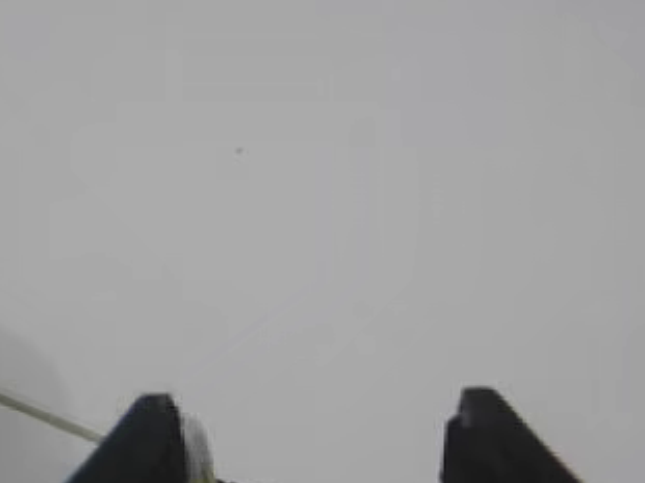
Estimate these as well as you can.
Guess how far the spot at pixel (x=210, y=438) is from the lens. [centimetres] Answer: Depth: 31.3 centimetres.
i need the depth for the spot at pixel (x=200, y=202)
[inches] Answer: It's about 16.5 inches away.
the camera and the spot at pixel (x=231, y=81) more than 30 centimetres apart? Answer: Yes
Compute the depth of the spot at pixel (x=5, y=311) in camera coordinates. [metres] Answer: 0.360 metres, roughly.
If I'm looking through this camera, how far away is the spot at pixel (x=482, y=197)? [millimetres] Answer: About 429 millimetres.
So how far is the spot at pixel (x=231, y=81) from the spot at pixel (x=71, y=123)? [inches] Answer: approx 3.3 inches
